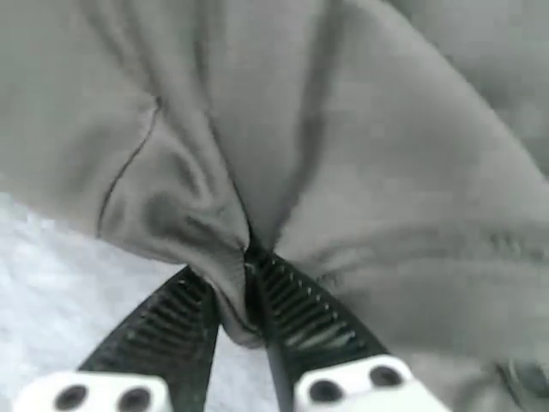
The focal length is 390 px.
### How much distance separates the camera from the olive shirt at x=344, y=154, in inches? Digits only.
4.3

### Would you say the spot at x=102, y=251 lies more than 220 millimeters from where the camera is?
No

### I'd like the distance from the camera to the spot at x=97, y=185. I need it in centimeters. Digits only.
10.6

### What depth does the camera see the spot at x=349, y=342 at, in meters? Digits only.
0.087

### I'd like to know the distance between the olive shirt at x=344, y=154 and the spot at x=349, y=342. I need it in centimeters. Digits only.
5.0

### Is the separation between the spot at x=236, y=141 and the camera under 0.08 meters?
No

